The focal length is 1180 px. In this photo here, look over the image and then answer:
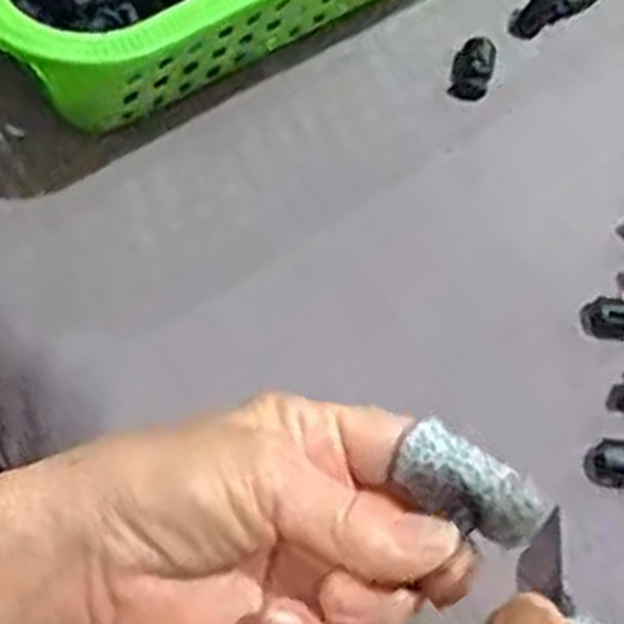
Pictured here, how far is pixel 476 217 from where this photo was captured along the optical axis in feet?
1.459

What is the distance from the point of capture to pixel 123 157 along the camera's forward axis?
0.437m

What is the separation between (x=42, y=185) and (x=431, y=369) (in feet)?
0.509

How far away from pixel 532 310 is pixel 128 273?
0.476 feet

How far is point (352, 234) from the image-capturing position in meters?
0.433

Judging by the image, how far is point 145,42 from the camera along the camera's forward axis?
368mm

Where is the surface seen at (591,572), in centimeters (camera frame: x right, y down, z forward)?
(8.6, 8.0, 38.2)

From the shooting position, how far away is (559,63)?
0.488 meters

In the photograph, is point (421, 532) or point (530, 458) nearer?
point (421, 532)

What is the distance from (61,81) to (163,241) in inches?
2.72

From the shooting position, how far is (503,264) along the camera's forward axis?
43.9 cm

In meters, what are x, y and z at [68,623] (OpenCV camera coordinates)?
(-0.065, 0.083, 0.318)

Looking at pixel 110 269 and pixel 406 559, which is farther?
pixel 110 269

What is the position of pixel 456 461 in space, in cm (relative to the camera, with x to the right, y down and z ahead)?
(4.0, 4.2, 34.2)

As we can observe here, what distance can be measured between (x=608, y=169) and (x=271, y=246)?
0.137 metres

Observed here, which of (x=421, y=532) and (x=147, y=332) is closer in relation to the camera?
(x=421, y=532)

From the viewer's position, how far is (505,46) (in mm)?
486

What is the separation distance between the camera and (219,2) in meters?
0.377

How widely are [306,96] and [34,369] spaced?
15.4 cm

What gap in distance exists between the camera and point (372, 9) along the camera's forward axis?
490 millimetres

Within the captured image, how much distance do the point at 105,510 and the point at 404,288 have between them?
0.521 ft
